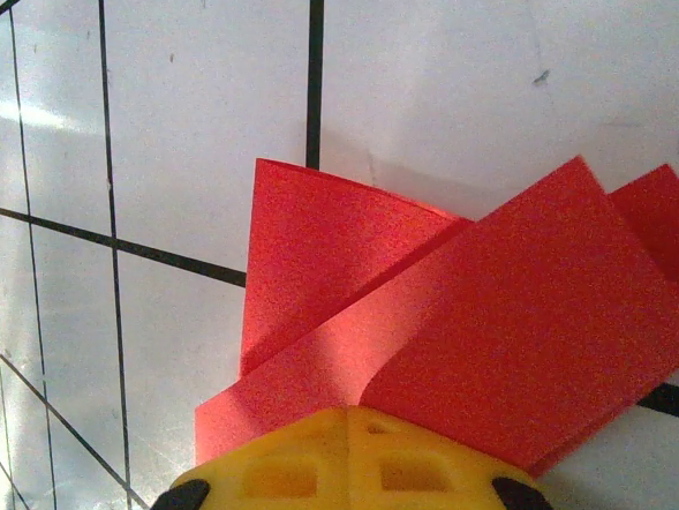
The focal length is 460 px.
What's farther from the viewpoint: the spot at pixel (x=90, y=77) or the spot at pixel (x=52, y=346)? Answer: the spot at pixel (x=52, y=346)
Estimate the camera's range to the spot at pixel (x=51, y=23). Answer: 18.0 cm
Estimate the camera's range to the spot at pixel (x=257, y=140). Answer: 10.5 cm
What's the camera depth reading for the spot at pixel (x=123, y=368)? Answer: 17.0 cm
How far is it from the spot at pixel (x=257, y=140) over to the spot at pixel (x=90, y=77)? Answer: 9.7 cm
